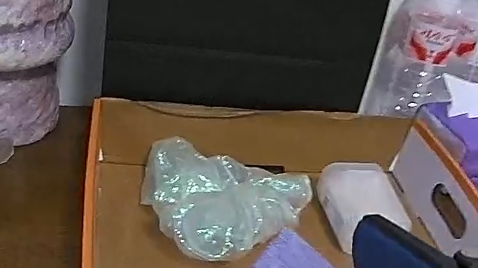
Mirror this picture across its horizontal midline: is the cardboard box at 131,256 now right or left of centre?
left
Nudging the cardboard box at 131,256 so it sits nearer the image's vertical centre line means moving it which way, right or left?
right
